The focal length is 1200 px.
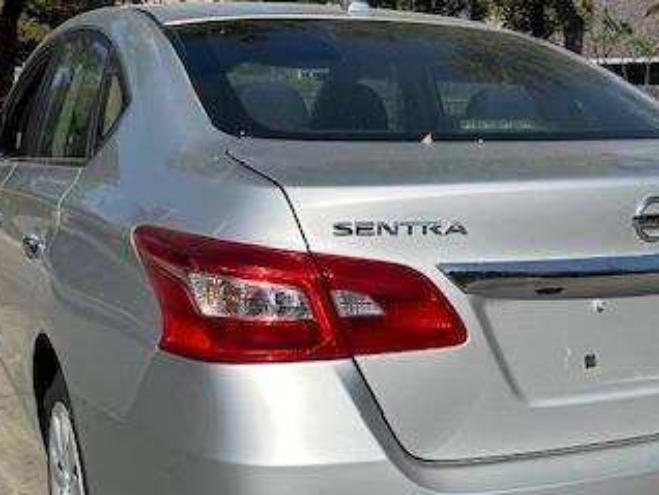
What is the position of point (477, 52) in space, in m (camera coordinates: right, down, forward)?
(0.46, -0.61, 3.79)

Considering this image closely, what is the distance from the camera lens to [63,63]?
14.0ft

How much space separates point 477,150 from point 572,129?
55cm

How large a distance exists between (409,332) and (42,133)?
7.39 feet

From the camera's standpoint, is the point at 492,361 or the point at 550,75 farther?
the point at 550,75

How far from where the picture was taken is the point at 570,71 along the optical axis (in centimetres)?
380

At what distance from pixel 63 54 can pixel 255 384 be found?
2.32m

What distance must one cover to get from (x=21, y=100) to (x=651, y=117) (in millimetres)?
2490

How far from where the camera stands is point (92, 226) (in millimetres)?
3034

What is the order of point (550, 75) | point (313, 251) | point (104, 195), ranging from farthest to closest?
point (550, 75) → point (104, 195) → point (313, 251)

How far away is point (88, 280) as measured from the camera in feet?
9.78

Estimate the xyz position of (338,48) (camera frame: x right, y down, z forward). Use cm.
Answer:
(3, -57, 351)

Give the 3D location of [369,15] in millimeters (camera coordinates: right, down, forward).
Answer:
(132, -746, 3935)

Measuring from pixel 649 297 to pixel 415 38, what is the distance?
1.43m

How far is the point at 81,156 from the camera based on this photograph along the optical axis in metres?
3.48

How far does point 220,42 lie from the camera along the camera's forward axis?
3429 mm

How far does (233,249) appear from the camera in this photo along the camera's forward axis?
93.7 inches

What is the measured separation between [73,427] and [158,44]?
42.2 inches

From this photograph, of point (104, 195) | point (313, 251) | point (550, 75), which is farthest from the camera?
point (550, 75)

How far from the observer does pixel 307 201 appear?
7.82ft

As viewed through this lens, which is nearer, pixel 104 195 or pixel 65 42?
pixel 104 195

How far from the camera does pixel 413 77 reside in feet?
11.5
